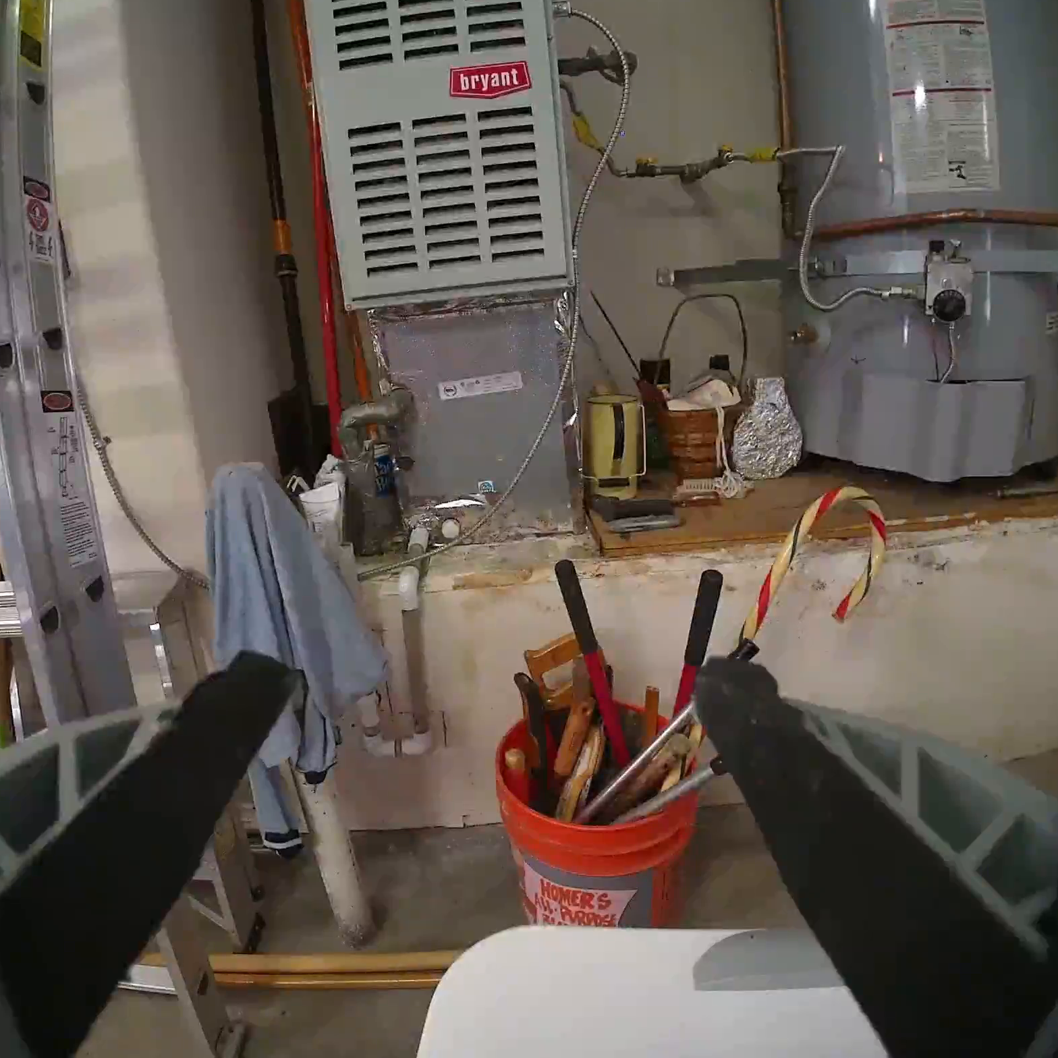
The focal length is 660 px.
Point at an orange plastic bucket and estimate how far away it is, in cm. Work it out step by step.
Position in the image: (582, 876)
Endpoints: (502, 817), (684, 851)
Apparent span = sqrt((684 - 502)^2 + (851 - 817)^2) = 185 px
Actual span ≈ 26.9 cm
Distance from the camera = focal length * actual span / apparent span = 660 * 26.9 / 185 = 96.0 cm
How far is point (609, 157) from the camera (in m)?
1.47
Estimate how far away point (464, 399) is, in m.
1.21
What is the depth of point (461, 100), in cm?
89.3
